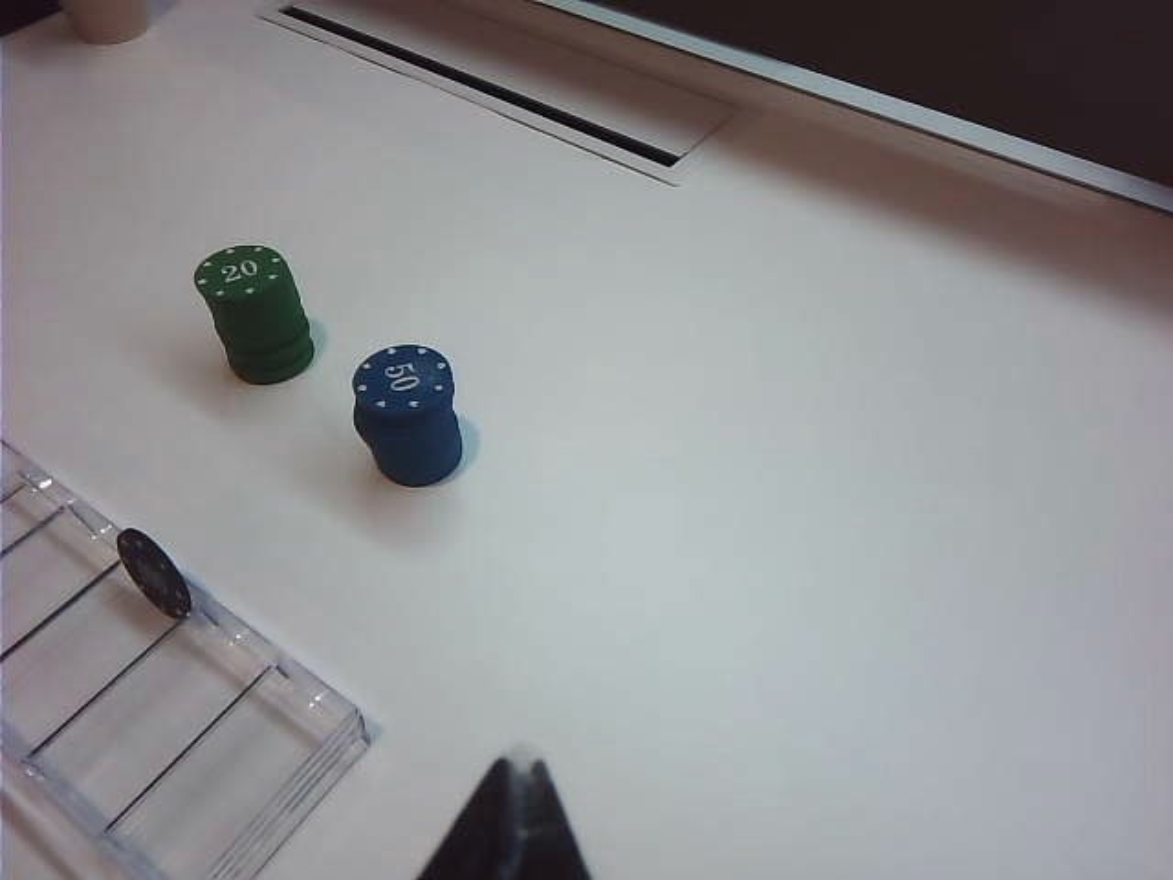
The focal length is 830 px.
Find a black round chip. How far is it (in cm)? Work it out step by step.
Location: (153, 569)
Opposite edges: (122, 532), (187, 615)
Apparent span = sqrt((187 - 122)**2 + (615 - 532)**2) = 105 px
Physical span ~ 3.8 cm
Depth = focal length * physical span / apparent span = 830 * 3.8 / 105 = 30.0 cm
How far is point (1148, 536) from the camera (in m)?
0.353
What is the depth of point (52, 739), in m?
0.286
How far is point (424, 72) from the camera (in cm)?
60.3
